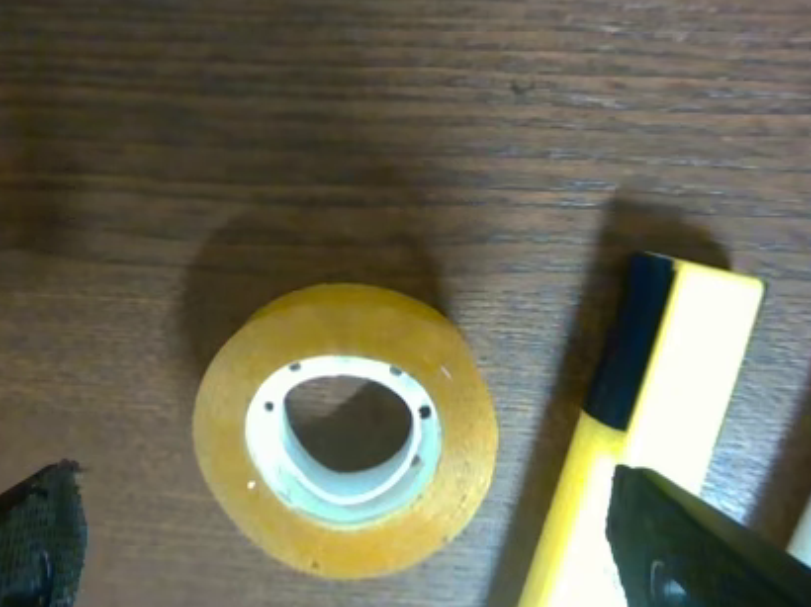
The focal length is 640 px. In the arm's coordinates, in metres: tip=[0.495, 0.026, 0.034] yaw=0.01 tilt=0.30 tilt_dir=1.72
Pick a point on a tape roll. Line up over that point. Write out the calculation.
Tape roll: at (347, 524)
Where the gripper would land: (360, 400)
Offset right in the image ≈ -0.002 m
Offset up in the image ≈ -0.019 m
Image right, in the arm's axes = (cos(yaw), sin(yaw)) = (cos(0.01), sin(0.01)) = (1.000, 0.010)
Image up, in the arm's axes = (-sin(yaw), cos(yaw)) = (-0.010, 1.000)
Move = offset right × image right + offset up × image up = -0.002 × (1.000, 0.010) + (-0.019) × (-0.010, 1.000) = (-0.002, -0.019) m
Target = tip + move = (0.495, 0.026) + (-0.002, -0.019) = (0.493, 0.007) m
Length of the move = √((-0.002)² + (-0.019)²) = 0.019 m
Already lined up (within 0.02 m)? 0.019 < 0.02, so yes
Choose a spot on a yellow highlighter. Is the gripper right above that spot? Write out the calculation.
Yellow highlighter: at (655, 406)
Where the gripper would land: (360, 400)
Offset right in the image ≈ 0.055 m
Offset up in the image ≈ 0.006 m
Image right, in the arm's axes = (cos(yaw), sin(yaw)) = (cos(0.01), sin(0.01)) = (1.000, 0.010)
Image up, in the arm's axes = (-sin(yaw), cos(yaw)) = (-0.010, 1.000)
Move = offset right × image right + offset up × image up = 0.055 × (1.000, 0.010) + 0.006 × (-0.010, 1.000) = (0.055, 0.007) m
Target = tip + move = (0.495, 0.026) + (0.055, 0.007) = (0.550, 0.033) m
Length of the move = √(0.055² + 0.007²) = 0.055 m
Lined up (within 0.02 m)? 0.055 ≥ 0.02, so no
